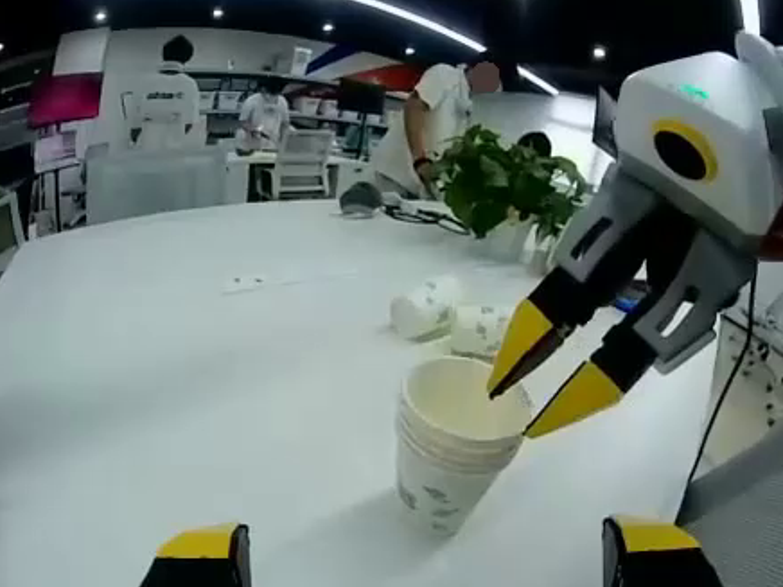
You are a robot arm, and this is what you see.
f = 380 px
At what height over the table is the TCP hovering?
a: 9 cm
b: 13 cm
b
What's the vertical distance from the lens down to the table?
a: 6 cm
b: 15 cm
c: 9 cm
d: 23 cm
d
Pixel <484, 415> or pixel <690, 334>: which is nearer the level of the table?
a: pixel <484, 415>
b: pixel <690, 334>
a
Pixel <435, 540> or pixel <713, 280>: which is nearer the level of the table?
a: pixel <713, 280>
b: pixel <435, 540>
b
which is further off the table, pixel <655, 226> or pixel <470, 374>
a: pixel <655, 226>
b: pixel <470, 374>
a
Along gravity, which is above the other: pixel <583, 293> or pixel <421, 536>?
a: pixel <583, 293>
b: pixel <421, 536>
a
